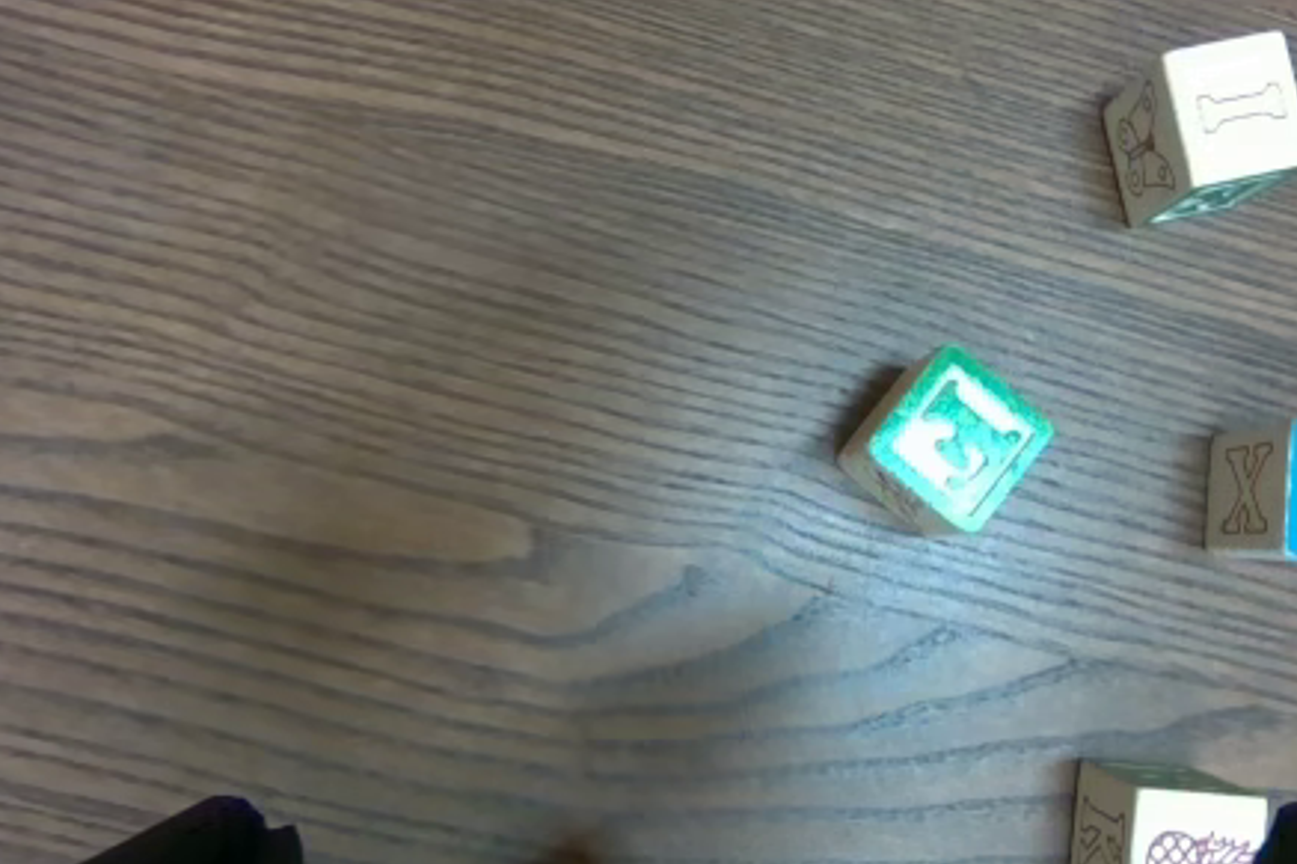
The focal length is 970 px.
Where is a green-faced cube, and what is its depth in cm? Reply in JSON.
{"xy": [948, 443], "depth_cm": 20.2}
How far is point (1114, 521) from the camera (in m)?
0.237
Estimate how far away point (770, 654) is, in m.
0.227
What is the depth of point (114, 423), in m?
0.214
